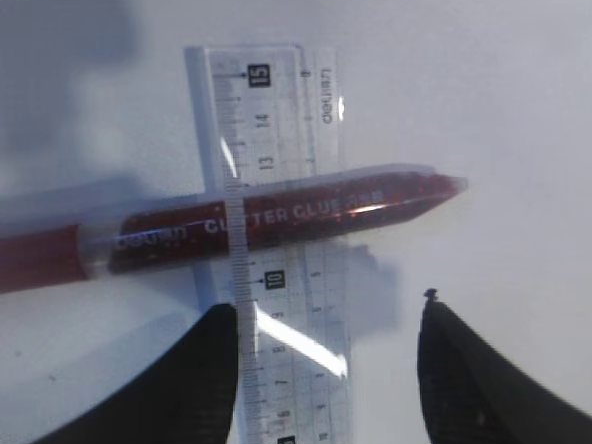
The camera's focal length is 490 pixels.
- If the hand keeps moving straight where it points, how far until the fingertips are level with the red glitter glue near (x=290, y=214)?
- The red glitter glue near (x=290, y=214) lies ahead of the gripper tips, along the gripper axis, by 1.1 centimeters.
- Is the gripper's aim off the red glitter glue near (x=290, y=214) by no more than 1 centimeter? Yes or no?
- No
